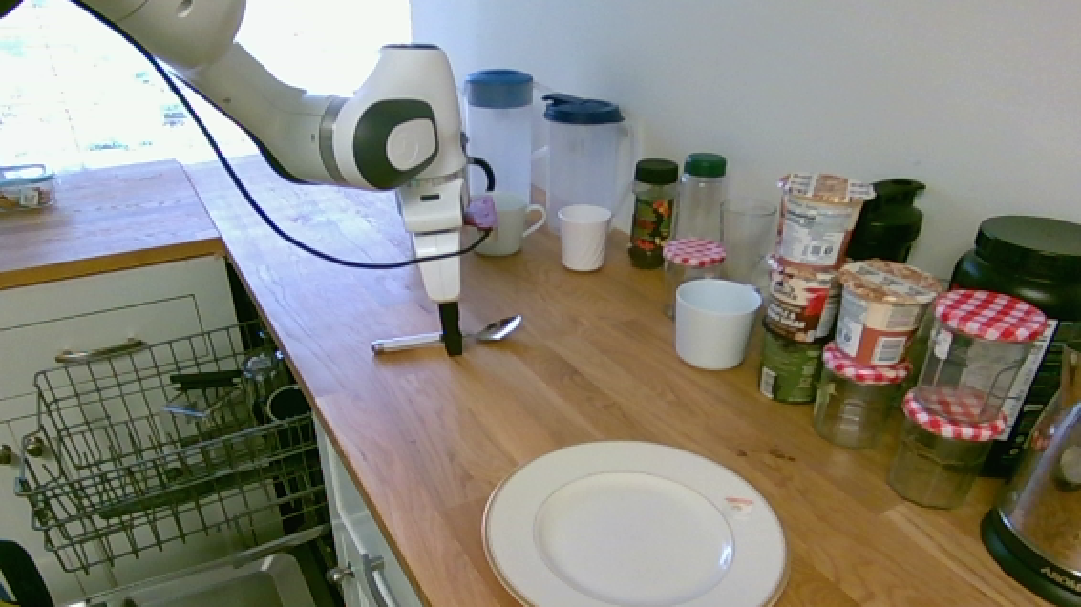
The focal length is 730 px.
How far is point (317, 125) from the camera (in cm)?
71.4
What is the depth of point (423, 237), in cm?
78.9
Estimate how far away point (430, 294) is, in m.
0.809
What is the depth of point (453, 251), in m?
0.789
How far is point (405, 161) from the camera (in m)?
0.723
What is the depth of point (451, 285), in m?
0.805
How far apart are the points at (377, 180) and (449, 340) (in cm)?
23.7
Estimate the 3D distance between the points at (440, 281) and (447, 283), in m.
0.009
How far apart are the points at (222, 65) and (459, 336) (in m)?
0.379
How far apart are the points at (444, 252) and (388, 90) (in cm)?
16.8
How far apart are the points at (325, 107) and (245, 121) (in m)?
0.080
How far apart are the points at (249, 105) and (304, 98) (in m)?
0.060
